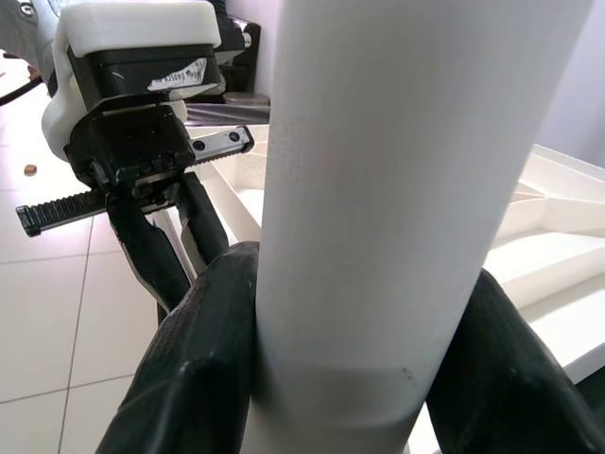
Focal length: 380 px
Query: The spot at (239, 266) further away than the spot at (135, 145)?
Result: Nope
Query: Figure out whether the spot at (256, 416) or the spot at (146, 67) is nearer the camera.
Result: spot at (256, 416)
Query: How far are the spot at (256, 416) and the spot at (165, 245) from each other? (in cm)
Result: 11.5
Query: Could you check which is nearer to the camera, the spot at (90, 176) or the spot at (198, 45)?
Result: spot at (198, 45)
